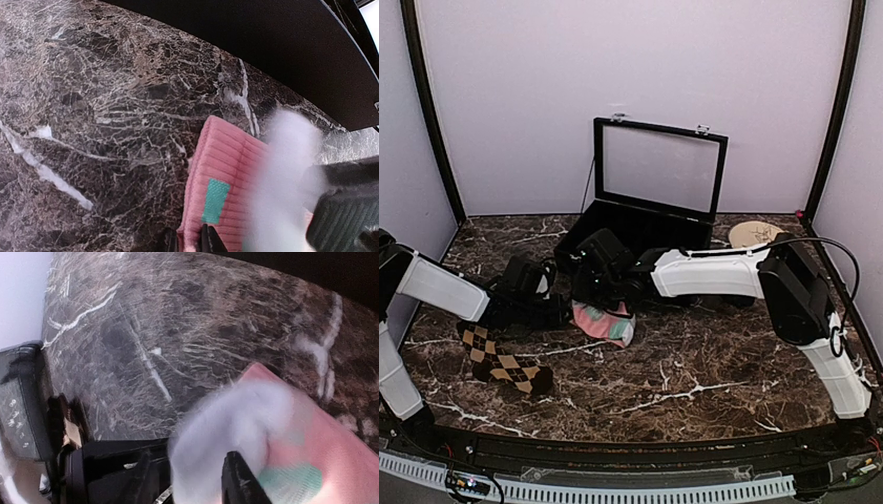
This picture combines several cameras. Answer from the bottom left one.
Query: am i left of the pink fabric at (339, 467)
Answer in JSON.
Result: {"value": true}
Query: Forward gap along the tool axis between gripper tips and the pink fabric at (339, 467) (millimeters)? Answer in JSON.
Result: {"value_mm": 7}
